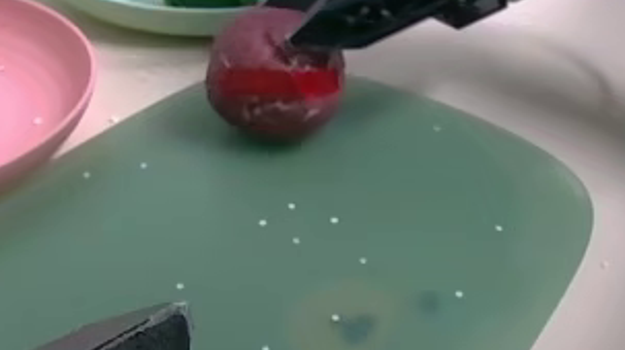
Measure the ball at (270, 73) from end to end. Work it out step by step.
Real size ≈ 5.5 cm
Opposite edges: (225, 28), (321, 124)
Size in the image = √((321 − 225)² + (124 − 28)²) = 136 px
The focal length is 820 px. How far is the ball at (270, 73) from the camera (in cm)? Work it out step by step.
Distance = focal length × real size ÷ size in the image = 820 × 5.5 ÷ 136 = 33.2 cm
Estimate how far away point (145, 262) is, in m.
0.294
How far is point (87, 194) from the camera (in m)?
0.320
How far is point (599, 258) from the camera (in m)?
0.334
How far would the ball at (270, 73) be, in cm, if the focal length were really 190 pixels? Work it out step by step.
Distance = focal length × real size ÷ size in the image = 190 × 5.5 ÷ 136 = 7.7 cm
